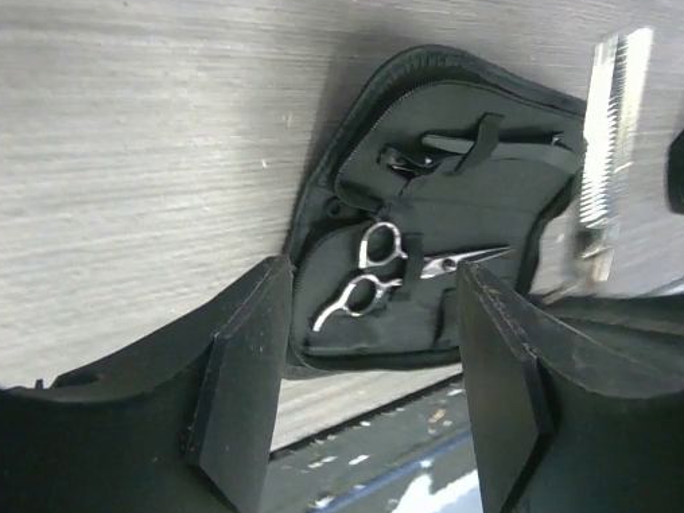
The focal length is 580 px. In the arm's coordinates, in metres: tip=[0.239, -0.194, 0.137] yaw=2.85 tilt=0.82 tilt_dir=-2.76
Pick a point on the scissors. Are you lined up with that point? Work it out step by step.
Scissors: pixel (442, 263)
Where the gripper would land, going straight down: (176, 150)
Offset right in the image ~ 0.152 m
Offset up in the image ~ -0.103 m
Image right, in the arm's axes = (cos(yaw), sin(yaw)) = (cos(2.85), sin(2.85)) = (-0.958, 0.287)
Image up, in the arm's axes = (-sin(yaw), cos(yaw)) = (-0.287, -0.958)
Move = offset right * image right + offset up * image up = 0.152 * (-0.958, 0.287) + (-0.103) * (-0.287, -0.958) = (-0.116, 0.142) m
Goal = tip + move = (0.239, -0.194) + (-0.116, 0.142) = (0.123, -0.052) m
Length of the move = sqrt((-0.116)**2 + 0.142**2) = 0.183 m
Lined up (within 0.02 m)? 0.183 >= 0.02, so no
